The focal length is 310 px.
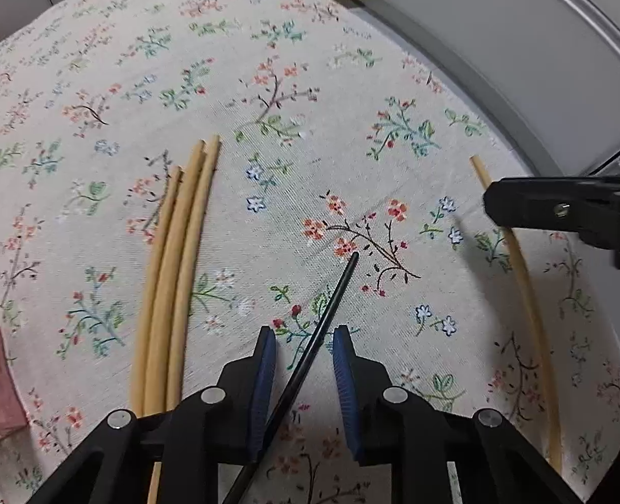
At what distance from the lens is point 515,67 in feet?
1.466

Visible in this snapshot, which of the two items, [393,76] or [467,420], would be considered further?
[393,76]

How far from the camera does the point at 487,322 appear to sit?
13.7cm

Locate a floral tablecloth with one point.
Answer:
(260, 52)

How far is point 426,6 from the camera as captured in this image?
1.750 feet

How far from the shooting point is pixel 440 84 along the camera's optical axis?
0.187 metres

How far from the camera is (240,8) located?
0.686ft

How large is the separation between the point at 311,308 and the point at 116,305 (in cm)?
9.5

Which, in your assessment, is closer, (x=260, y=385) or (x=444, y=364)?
(x=260, y=385)

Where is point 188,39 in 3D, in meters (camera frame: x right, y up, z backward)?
(-0.096, 0.170, -0.193)

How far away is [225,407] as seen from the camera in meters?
0.074

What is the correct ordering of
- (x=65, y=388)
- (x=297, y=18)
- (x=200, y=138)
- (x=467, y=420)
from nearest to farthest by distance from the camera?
(x=467, y=420), (x=65, y=388), (x=200, y=138), (x=297, y=18)

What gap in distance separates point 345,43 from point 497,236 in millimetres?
172

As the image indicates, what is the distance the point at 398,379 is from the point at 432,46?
2.638 ft

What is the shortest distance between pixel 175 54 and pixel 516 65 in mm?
621

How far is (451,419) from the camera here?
72mm

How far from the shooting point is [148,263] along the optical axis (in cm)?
13.7

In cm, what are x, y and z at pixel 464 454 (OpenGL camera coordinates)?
(4.2, -5.4, -6.4)

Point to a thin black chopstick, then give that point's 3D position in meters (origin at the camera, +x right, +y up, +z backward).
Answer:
(331, 311), at (0.009, -0.026, -0.135)
